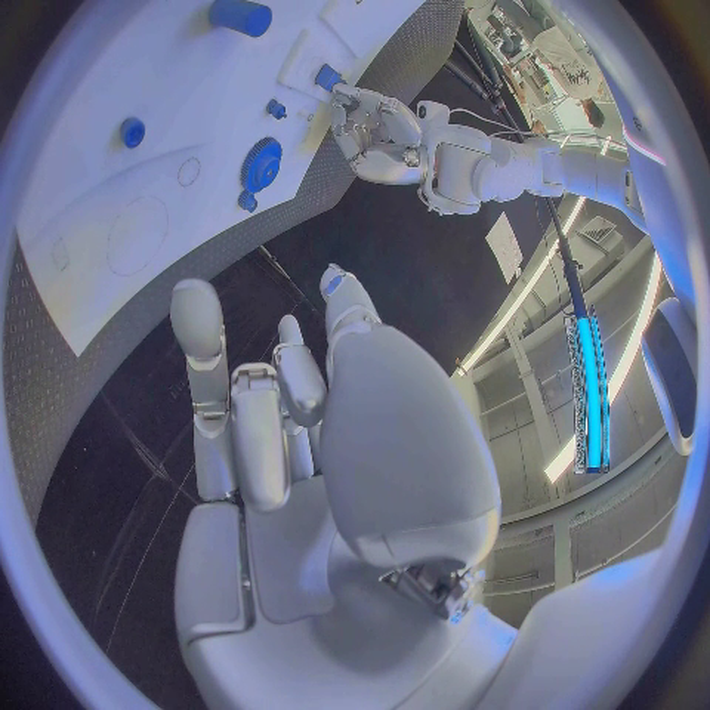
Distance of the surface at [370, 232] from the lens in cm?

91.6 cm

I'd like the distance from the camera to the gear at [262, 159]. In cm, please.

17.1 cm

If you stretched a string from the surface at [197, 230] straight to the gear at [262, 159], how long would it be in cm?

9.8 cm

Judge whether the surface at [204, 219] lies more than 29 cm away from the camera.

nope

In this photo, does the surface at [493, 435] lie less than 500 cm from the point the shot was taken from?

yep

